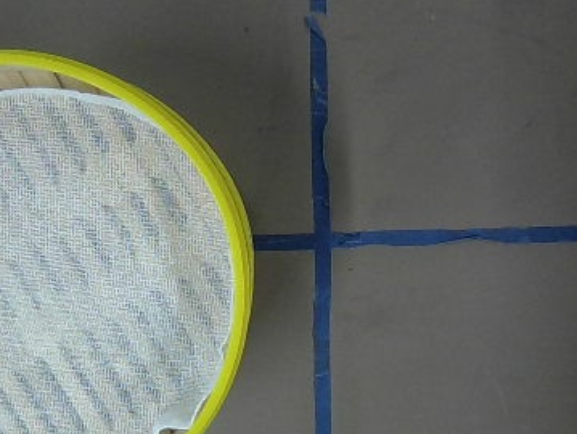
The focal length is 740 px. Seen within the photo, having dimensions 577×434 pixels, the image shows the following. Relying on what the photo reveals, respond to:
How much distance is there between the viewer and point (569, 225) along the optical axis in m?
0.466

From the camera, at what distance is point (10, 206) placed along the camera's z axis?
0.360m

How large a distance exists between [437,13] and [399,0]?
2.4 cm

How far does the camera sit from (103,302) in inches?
14.50

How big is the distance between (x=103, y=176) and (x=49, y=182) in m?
0.027

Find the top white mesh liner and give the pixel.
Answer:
(23,323)

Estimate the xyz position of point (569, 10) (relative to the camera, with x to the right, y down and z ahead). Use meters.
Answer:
(0.164, -0.120, 0.457)

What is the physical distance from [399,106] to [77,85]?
197 mm

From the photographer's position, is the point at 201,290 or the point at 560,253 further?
the point at 560,253

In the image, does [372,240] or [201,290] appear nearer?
[201,290]

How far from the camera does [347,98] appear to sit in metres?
0.454

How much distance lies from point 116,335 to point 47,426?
0.061 metres

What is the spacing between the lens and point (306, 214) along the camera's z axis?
0.458 meters

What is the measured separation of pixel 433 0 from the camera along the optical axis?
0.453m

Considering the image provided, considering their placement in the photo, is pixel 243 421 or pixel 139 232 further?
pixel 243 421

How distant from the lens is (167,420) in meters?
0.366

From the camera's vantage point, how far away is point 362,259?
0.461m

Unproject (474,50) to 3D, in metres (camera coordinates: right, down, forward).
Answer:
(0.109, -0.097, 0.456)
